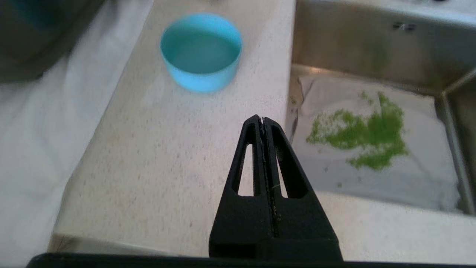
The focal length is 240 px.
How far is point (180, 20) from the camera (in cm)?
34.1
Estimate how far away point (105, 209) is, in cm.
29.4
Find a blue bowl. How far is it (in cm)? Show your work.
Pixel: (200, 42)
Edges: (161, 52), (240, 52)
Size in pixels = 240 - 161 = 79 px
Physical size ≈ 11.4 cm
Distance from the camera = focal length × physical size / size in pixels = 240 × 11.4 / 79 = 34.6 cm
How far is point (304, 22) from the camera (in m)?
0.565
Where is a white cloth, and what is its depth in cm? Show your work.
Pixel: (417, 183)
Edges: (296, 128), (450, 153)
Size in pixels = √((450 - 296)² + (153 - 128)²) = 156 px
Physical size ≈ 43.2 cm
Distance from the camera = focal length × physical size / size in pixels = 240 × 43.2 / 156 = 66.5 cm
